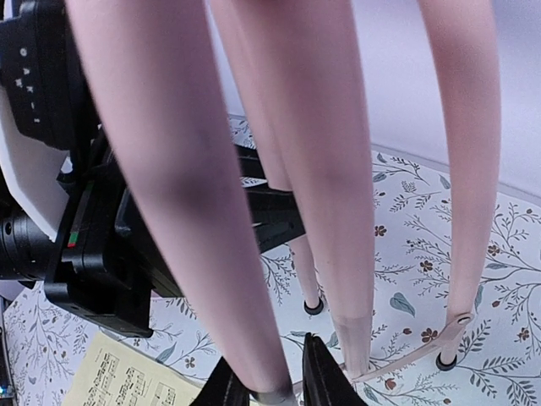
### depth of the point at (95, 334)
(Unit: centimetres) Tell me briefly.
Approximately 32.7 centimeters.

### How far away from the viewer does the point at (198, 335) sit? (Unit: centimetres) Tell me briefly.
Depth: 30.1 centimeters.

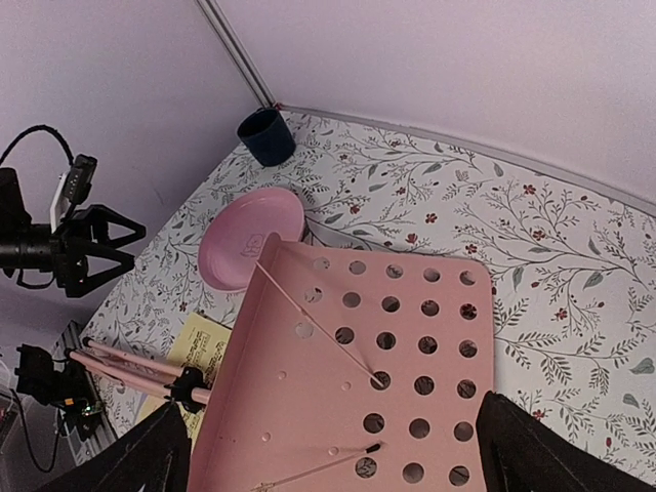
### depth of the point at (576, 357)
(Unit: centimetres) Tell me briefly.
Approximately 28.8 centimeters.

### How far away from the viewer does the point at (493, 328) sit? (Unit: centimetres) Tell me briefly.
Depth: 34.5 centimeters.

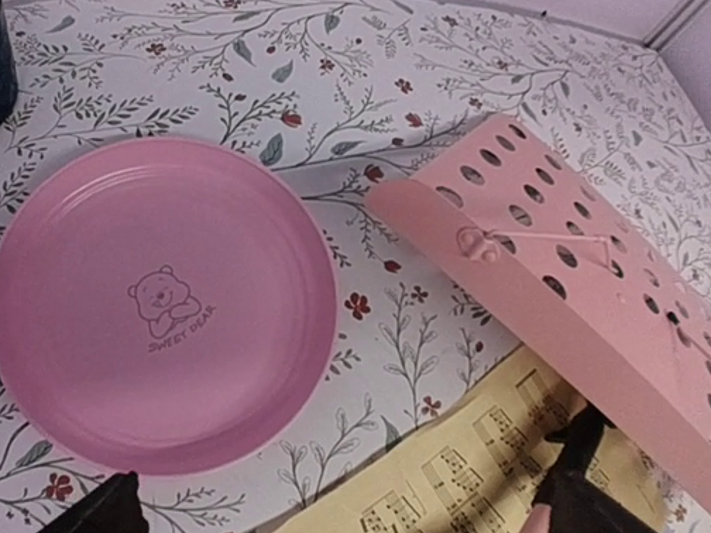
### depth of the point at (419, 296)
(Unit: centimetres) Tell me briefly.
Approximately 32.2 centimeters.

### How far away from the viewer does the point at (557, 50) sit? (Unit: centimetres) Tell me briefly.
Depth: 53.7 centimeters.

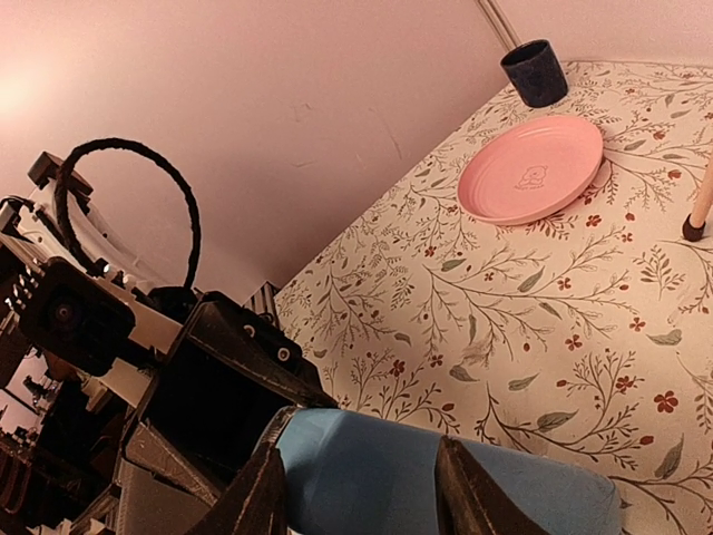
### depth of the point at (335, 224)
(Unit: centimetres) Tell me briefly.
Approximately 75.8 centimeters.

### How far away from the viewer does the point at (555, 350) sit? (Unit: centimetres) Tell me briefly.
Depth: 26.4 centimeters.

